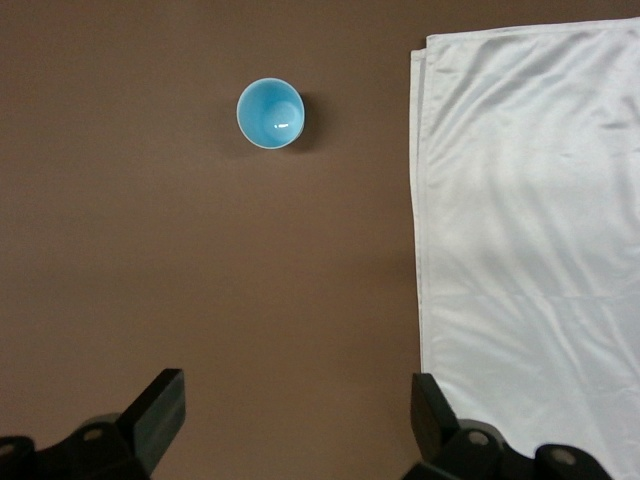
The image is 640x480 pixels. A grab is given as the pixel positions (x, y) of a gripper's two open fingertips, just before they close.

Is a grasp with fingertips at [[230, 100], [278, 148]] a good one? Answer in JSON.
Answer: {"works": true}

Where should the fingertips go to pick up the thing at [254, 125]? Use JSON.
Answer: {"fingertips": [[238, 129], [296, 81]]}

